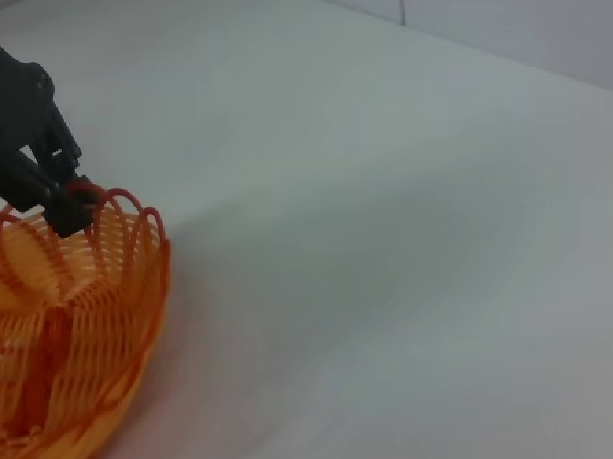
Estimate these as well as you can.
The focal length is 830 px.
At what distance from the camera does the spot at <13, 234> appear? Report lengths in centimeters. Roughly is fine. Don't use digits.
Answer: thirty-nine centimetres
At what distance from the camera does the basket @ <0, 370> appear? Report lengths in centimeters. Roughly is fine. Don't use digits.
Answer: thirty-six centimetres
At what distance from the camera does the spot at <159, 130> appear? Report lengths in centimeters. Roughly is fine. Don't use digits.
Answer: fifty-five centimetres
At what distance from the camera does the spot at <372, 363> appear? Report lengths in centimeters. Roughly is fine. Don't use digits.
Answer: thirty-four centimetres
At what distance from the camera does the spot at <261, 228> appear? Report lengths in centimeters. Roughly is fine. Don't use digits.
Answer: forty-four centimetres
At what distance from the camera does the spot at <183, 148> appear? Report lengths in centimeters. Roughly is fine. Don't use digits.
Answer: fifty-two centimetres
